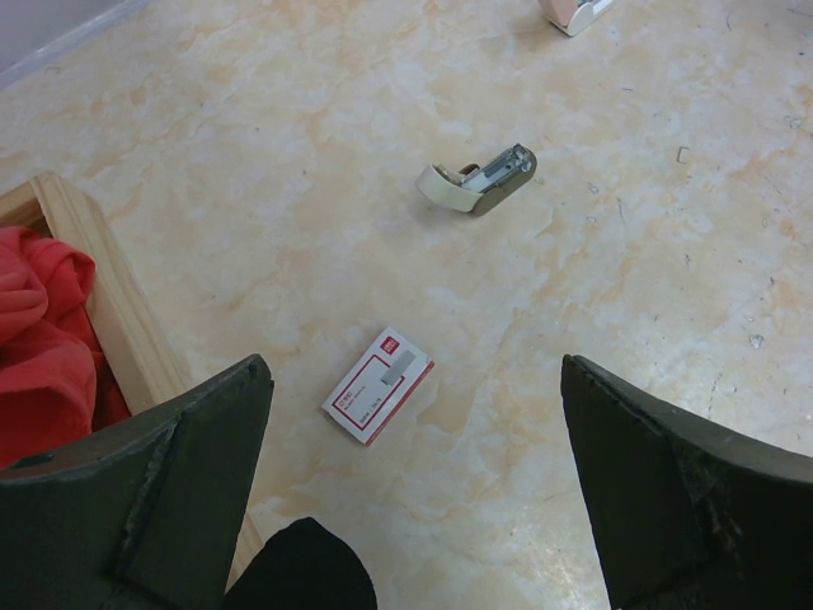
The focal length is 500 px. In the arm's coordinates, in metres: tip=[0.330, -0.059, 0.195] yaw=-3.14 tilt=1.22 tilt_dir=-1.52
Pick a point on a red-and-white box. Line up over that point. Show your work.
Red-and-white box: pixel (390, 369)
Going straight down, the gripper lands at: (457, 430)
Error right in the image ~ -0.041 m
Error up in the image ~ 0.038 m
Image right, in the arm's axes = (cos(yaw), sin(yaw)) = (cos(-3.14), sin(-3.14)) = (-1.000, -0.002)
Image up, in the arm's axes = (-sin(yaw), cos(yaw)) = (0.002, -1.000)
Move = error right * image right + error up * image up = -0.041 * (-1.000, -0.002) + 0.038 * (0.002, -1.000) = (0.041, -0.038) m
Target = tip + move = (0.330, -0.059) + (0.041, -0.038) = (0.371, -0.097) m
Length of the move = sqrt(0.041**2 + (-0.038)**2) = 0.056 m
Lined up already (within 0.02 m)? 0.056 >= 0.02, so no
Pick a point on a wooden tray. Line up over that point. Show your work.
Wooden tray: pixel (48, 206)
Going straight down, the gripper lands at: (457, 430)
Error right in the image ~ -0.268 m
Error up in the image ~ 0.143 m
Image right, in the arm's axes = (cos(yaw), sin(yaw)) = (cos(-3.14), sin(-3.14)) = (-1.000, -0.002)
Image up, in the arm's axes = (-sin(yaw), cos(yaw)) = (0.002, -1.000)
Move = error right * image right + error up * image up = -0.268 * (-1.000, -0.002) + 0.143 * (0.002, -1.000) = (0.268, -0.142) m
Target = tip + move = (0.330, -0.059) + (0.268, -0.142) = (0.598, -0.201) m
Length of the move = sqrt(0.268**2 + (-0.142)**2) = 0.303 m
Lined up already (within 0.02 m)? 0.303 >= 0.02, so no
